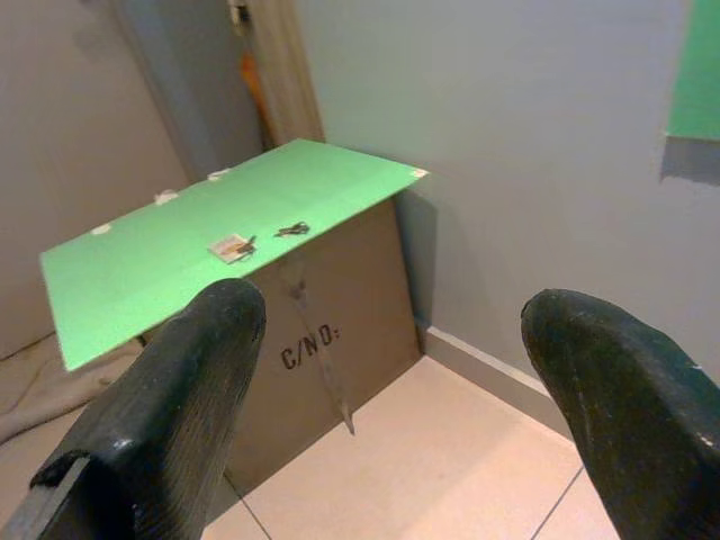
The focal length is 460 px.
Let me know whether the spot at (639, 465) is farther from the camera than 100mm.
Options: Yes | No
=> No
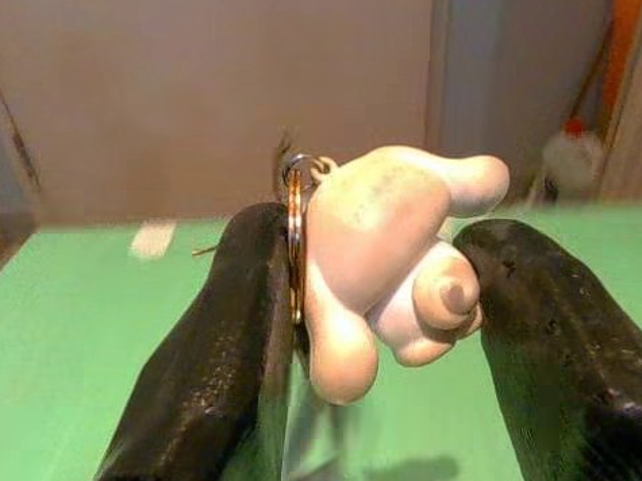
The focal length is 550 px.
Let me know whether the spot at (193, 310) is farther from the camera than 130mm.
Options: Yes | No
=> No
